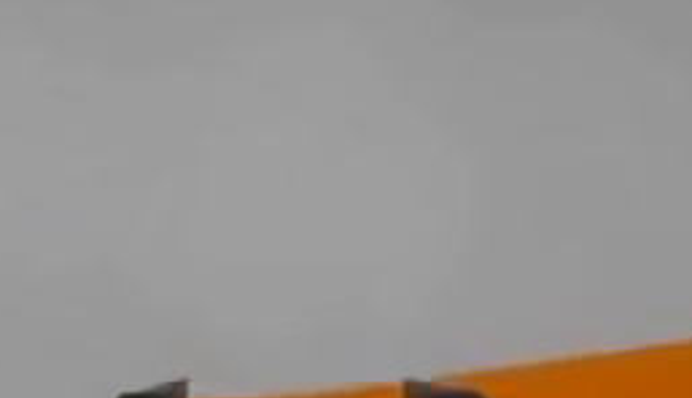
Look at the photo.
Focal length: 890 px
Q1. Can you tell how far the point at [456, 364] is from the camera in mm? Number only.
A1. 332

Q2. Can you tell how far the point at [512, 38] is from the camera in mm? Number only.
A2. 577

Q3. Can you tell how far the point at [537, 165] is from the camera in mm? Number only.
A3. 456

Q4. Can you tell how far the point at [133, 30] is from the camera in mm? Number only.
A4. 489

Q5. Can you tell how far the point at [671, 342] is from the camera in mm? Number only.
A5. 367

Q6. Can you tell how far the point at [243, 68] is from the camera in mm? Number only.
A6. 478

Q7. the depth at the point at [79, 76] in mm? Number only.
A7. 441

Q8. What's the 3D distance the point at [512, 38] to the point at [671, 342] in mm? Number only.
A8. 266

